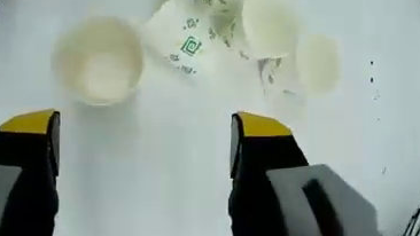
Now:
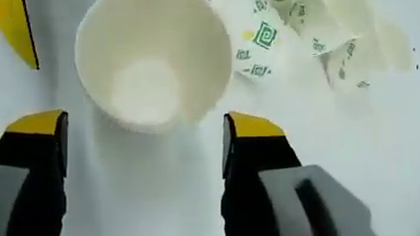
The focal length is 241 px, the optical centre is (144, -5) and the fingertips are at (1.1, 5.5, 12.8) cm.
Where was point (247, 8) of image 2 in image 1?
[179, 25]
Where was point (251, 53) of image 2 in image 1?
[180, 57]
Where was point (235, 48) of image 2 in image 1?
[167, 53]
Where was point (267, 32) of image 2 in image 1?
[193, 44]
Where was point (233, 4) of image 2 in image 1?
[167, 21]
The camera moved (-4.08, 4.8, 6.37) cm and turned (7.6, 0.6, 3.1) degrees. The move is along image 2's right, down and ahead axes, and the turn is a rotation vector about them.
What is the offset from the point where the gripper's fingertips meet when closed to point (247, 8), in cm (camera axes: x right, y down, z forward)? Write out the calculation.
In image 1: (179, 25)
Lens distortion: too large to triangulate
Estimated depth ≈ 16.2 cm
Right of the camera ≈ 7.3 cm
Down from the camera ≈ 0.9 cm
Offset = (right, down, depth) − fingertips = (7.3, 0.9, 16.2) − (1.1, 5.5, 12.8) = (6.2, -4.6, 3.4) cm
Between the fingers? no
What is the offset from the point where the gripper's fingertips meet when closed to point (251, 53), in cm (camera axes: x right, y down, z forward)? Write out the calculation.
In image 1: (180, 57)
Lens distortion: too large to triangulate
Estimated depth ≈ 15.9 cm
Right of the camera ≈ 7.7 cm
Down from the camera ≈ 4.2 cm
Offset = (right, down, depth) − fingertips = (7.7, 4.2, 15.9) − (1.1, 5.5, 12.8) = (6.6, -1.3, 3.1) cm
Between the fingers? no
